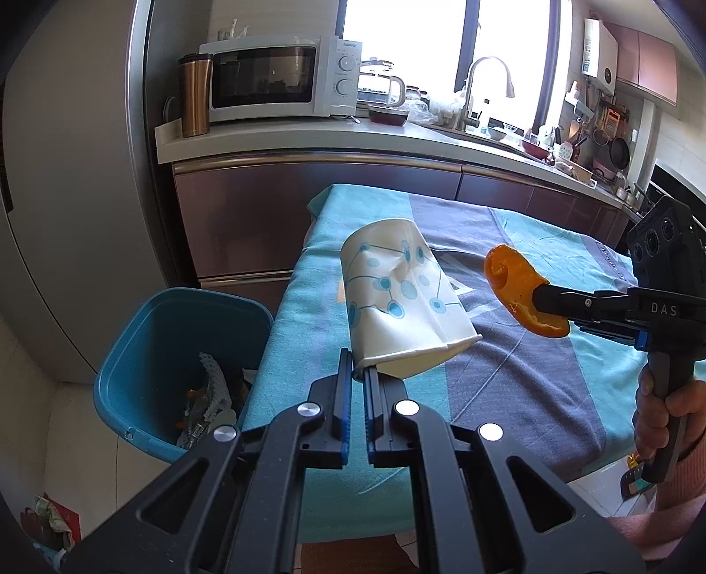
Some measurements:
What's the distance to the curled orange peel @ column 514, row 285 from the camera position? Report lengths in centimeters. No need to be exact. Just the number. 15
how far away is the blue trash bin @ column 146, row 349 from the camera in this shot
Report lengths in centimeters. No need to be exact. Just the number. 26
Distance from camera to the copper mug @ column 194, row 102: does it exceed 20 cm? Yes.
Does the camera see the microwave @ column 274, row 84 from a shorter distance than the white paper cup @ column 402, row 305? No.
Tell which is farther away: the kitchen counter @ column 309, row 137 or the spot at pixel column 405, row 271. kitchen counter @ column 309, row 137
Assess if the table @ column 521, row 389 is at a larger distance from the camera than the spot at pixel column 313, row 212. No.
